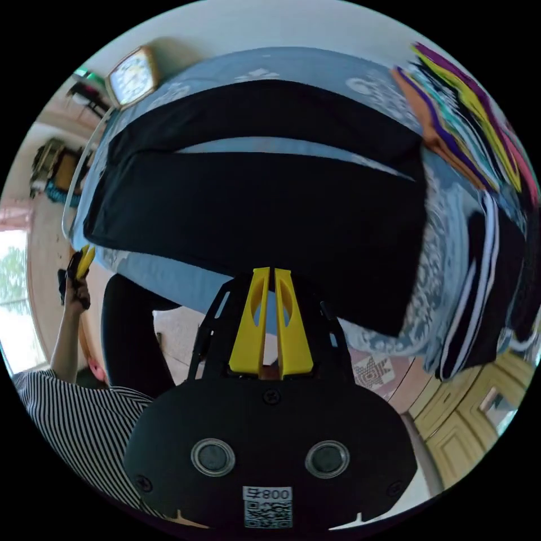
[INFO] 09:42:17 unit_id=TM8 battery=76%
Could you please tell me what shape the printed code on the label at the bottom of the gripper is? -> Roughly square
How far from the camera would you say pixel (240, 207) is in mm? Number only. -> 274
Which of pixel (344, 310) and pixel (333, 370) is at the greater distance from the camera? -> pixel (344, 310)
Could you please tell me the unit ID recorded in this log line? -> The unit ID recorded in the log line is TM8.
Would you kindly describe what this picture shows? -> A fisheye view from a gripper with yellow jaws shows black pants laid out on a blue patterned bedspread, with stacks of colourful folded clothes to the right and a person in a striped top at the lower left.
For my depth test, please say which of pixel (243, 219) and pixel (253, 346) is the farther object. -> pixel (243, 219)
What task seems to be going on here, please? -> Folding laundry
